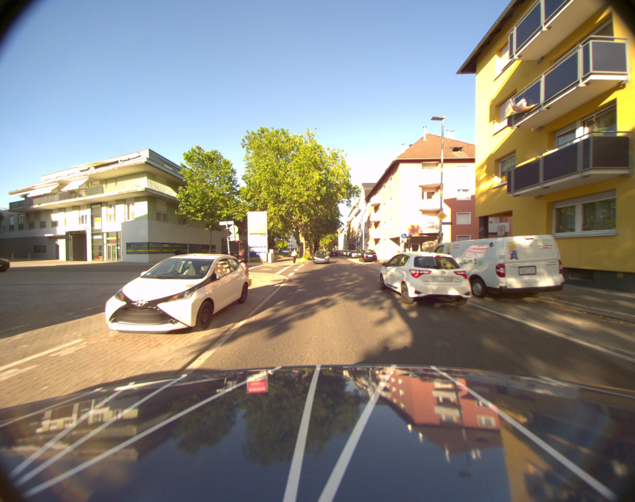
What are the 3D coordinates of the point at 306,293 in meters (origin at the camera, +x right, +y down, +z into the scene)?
(-0.49, 1.57, 8.77)

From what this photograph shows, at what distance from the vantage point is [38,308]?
6.33 metres

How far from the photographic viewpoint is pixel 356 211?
65009mm

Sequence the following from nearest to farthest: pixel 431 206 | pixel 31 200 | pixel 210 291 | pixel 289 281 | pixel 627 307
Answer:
pixel 210 291
pixel 627 307
pixel 289 281
pixel 431 206
pixel 31 200

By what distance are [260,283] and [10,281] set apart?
1360 cm

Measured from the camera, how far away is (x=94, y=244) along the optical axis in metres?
30.9

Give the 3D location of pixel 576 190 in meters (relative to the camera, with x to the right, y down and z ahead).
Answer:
(9.22, -2.25, 7.97)

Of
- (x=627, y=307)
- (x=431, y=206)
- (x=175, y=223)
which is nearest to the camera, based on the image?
(x=627, y=307)

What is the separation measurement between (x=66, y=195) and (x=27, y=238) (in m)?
18.5

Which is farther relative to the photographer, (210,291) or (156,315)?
(210,291)

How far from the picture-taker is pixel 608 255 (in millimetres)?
7089

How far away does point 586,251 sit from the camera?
25.2ft

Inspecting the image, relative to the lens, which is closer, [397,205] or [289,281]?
[289,281]

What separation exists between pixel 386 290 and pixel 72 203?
140ft

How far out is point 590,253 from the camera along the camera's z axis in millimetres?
7552

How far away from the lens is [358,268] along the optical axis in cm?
1872

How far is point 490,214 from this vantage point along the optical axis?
1204 centimetres

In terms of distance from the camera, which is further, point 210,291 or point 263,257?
point 263,257

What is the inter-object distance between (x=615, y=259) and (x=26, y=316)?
16680 millimetres

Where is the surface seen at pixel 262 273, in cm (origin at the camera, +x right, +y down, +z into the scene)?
(-409, 143, 1615)

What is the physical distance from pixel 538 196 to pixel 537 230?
4.70 feet

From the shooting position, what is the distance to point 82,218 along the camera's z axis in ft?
104

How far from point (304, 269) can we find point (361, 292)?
422 inches
